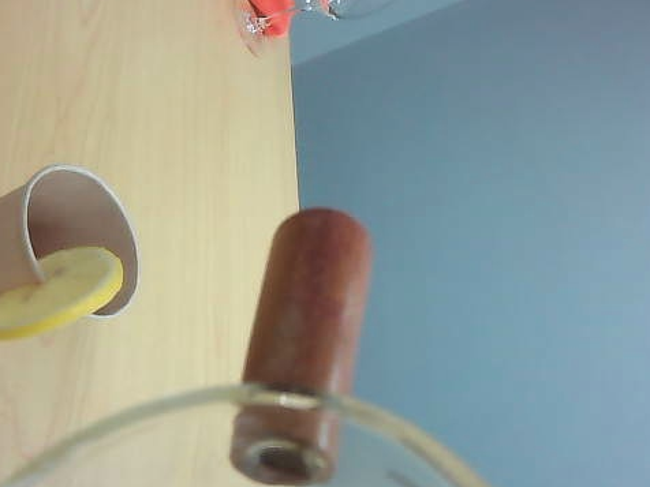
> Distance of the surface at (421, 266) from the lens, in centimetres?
189.0 cm
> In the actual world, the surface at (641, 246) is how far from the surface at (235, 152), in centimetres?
133.1 cm
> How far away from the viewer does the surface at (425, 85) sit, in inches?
89.8 in
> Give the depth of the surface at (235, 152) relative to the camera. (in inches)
27.5 in
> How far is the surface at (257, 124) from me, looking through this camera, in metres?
0.778 m
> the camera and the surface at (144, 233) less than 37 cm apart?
no
